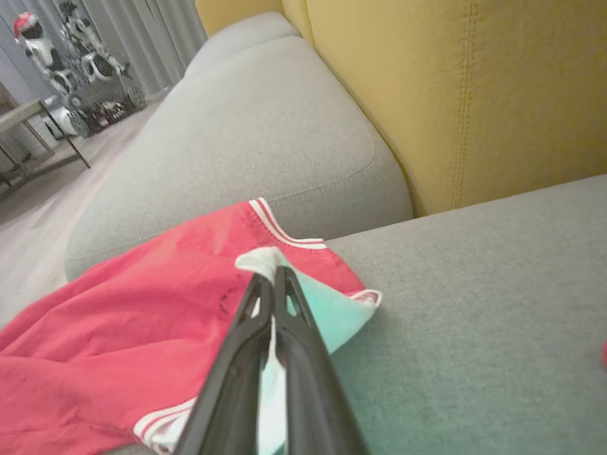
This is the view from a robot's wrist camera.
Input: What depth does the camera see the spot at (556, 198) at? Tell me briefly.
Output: Looks like 25.1 centimeters.
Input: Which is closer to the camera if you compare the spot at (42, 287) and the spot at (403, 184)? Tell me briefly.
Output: Looks like the spot at (403, 184).
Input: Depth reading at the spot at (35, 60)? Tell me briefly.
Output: Roughly 262.5 centimeters from the viewpoint.
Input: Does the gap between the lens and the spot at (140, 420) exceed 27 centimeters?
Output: No.
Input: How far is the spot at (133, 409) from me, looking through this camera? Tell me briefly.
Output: Maybe 15.4 centimeters.
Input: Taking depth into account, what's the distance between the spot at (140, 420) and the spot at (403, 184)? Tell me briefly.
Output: Estimated: 40.8 centimeters.
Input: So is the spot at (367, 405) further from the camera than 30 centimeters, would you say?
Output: No.
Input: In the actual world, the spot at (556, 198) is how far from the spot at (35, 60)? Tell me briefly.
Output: That's roughly 384.1 centimeters.
